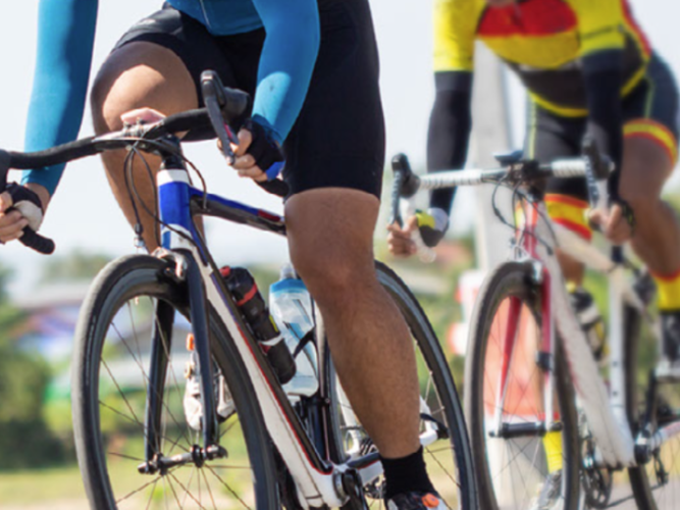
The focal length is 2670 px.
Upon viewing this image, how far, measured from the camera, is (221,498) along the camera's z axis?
18.9m

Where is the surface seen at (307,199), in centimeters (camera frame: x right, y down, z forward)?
(-8, -14, 679)

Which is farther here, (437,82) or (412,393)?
(437,82)

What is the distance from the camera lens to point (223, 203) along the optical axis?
6.64 meters

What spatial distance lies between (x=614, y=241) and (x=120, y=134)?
469cm

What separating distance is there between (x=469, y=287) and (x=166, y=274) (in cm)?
810

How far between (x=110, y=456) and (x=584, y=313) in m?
5.27

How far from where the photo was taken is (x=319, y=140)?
22.4ft

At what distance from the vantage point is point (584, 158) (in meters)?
9.45

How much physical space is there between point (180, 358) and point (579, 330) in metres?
3.32

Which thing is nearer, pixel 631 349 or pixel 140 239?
pixel 140 239

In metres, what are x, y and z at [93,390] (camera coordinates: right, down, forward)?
(-0.50, 0.27, 5.42)

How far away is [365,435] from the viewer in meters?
7.71

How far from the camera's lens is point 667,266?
11.5 meters

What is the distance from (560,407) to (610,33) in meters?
1.68

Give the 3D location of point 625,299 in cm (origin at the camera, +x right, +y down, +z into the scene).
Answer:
(125, 19, 1168)

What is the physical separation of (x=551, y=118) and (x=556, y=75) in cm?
74

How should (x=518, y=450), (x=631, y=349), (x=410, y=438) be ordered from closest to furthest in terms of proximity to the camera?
(x=410, y=438), (x=518, y=450), (x=631, y=349)

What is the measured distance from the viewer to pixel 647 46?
37.9 ft

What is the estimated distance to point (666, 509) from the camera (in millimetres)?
11151

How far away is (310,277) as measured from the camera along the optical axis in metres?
6.78

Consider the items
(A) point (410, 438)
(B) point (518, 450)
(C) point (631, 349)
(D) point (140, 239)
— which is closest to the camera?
(D) point (140, 239)

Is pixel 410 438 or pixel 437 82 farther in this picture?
pixel 437 82
